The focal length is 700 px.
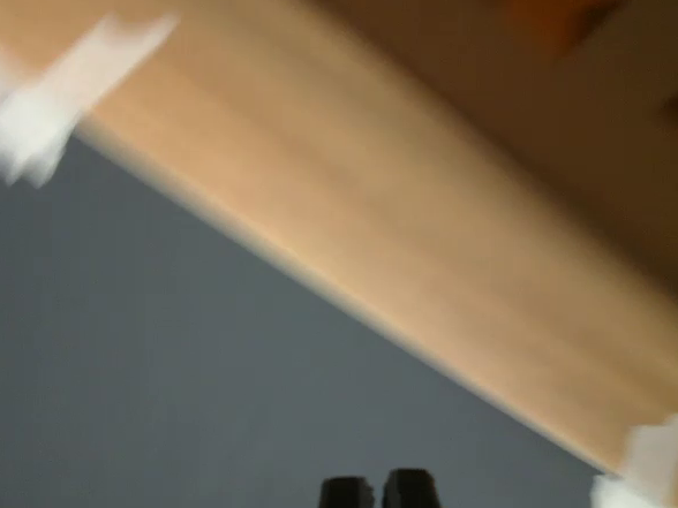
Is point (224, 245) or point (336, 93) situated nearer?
point (224, 245)

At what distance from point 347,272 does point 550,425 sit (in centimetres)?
13.1

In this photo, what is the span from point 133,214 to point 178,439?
113 mm

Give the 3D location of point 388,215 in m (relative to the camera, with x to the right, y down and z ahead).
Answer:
(0.027, -0.021, 0.385)

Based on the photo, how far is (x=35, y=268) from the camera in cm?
33.1

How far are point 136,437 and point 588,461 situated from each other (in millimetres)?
222

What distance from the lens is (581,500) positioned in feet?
1.14

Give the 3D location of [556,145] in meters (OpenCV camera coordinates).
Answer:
(0.122, -0.061, 0.395)

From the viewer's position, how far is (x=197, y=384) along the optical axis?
0.33 m

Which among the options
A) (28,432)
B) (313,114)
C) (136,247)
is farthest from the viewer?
(313,114)

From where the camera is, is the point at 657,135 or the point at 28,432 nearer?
the point at 28,432

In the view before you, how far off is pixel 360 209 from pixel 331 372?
0.305 feet

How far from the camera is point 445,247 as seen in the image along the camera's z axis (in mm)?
386

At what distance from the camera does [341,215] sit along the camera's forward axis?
378mm

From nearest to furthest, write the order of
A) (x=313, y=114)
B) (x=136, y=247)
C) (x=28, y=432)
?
1. (x=28, y=432)
2. (x=136, y=247)
3. (x=313, y=114)

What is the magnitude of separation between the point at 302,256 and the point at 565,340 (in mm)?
150

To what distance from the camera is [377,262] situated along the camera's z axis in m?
0.37

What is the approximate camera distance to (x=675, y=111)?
1.103 ft

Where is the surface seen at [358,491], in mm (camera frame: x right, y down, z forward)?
(3, 34, 102)

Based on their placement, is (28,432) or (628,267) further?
(628,267)

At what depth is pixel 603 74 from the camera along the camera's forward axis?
344 millimetres

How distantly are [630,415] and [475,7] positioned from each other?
229 mm

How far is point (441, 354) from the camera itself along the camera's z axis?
0.36 metres
